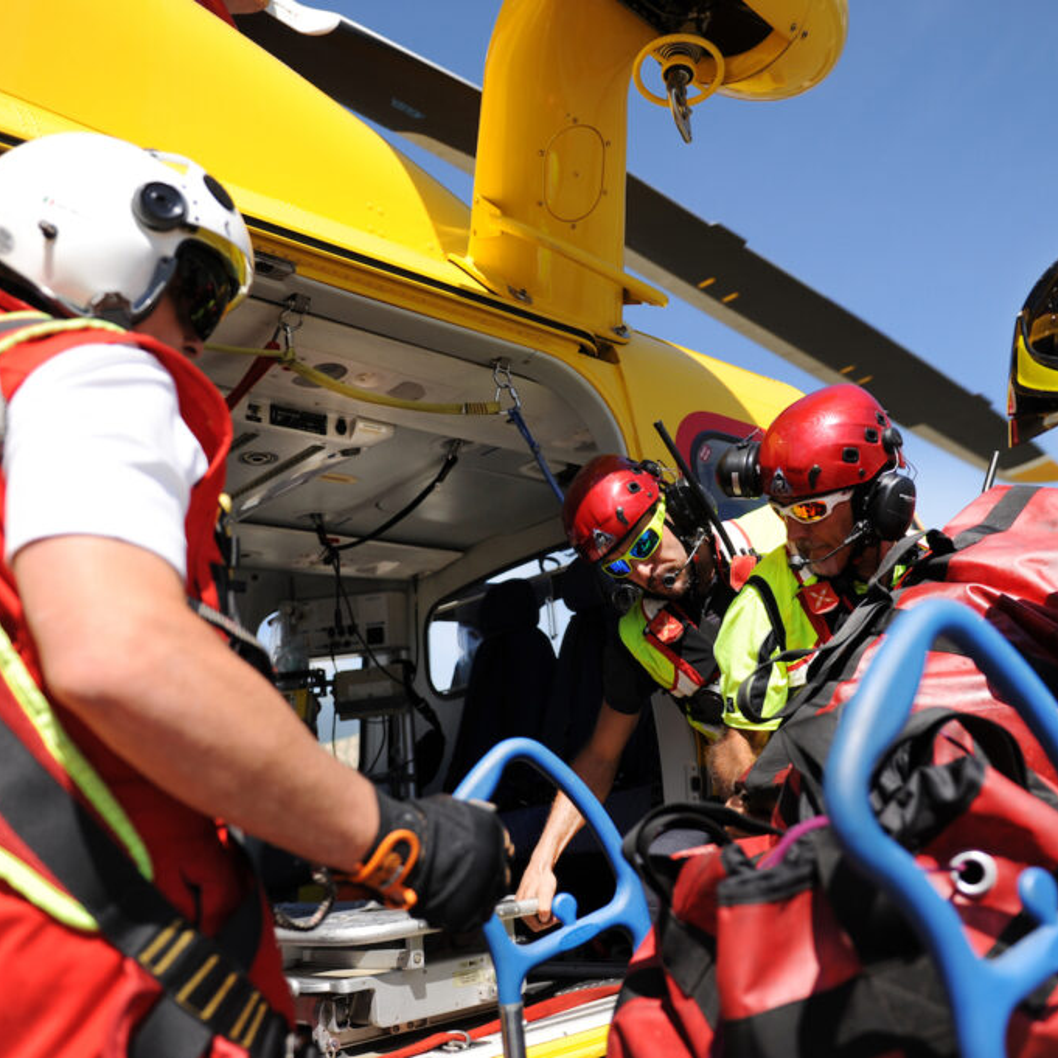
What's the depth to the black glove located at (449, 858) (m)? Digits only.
1.18
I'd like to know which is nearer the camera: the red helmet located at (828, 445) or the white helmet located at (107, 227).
white helmet
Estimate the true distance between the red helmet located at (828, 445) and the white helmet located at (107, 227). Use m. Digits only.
1.39
